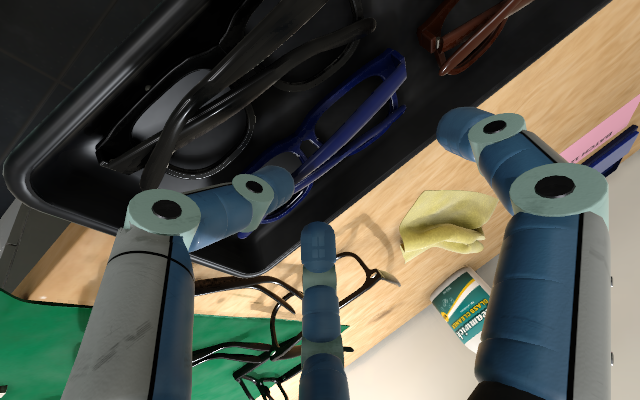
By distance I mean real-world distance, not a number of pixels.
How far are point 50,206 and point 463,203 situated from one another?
36.3 cm

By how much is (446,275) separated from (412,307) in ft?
0.341

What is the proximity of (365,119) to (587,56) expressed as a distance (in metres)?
0.257

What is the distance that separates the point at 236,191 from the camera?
9.8 cm

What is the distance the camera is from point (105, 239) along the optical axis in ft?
0.542

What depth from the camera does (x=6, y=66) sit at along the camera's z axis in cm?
63.2

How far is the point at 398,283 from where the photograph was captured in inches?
12.18

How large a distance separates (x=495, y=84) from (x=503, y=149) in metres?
0.132

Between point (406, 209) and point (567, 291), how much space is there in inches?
9.90

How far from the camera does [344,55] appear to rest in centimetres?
14.3

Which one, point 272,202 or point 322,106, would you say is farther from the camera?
point 322,106

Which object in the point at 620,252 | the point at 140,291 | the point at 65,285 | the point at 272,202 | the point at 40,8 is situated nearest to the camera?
the point at 140,291

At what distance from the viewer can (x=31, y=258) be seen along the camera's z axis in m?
0.627

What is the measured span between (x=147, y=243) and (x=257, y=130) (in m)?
0.105

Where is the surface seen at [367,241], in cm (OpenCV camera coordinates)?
(5.2, 4.5, 30.6)

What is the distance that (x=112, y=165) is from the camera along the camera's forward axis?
115mm

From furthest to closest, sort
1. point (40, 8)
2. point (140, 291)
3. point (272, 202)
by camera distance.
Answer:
point (40, 8) > point (272, 202) > point (140, 291)

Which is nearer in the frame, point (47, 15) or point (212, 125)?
point (212, 125)

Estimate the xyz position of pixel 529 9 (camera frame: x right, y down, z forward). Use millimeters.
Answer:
(136, -124, 183)

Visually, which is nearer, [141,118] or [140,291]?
[140,291]

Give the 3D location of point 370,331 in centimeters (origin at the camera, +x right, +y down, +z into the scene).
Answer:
(10.0, 26.1, 55.9)

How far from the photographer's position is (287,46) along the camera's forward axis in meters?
0.135

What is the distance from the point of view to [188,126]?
113 millimetres
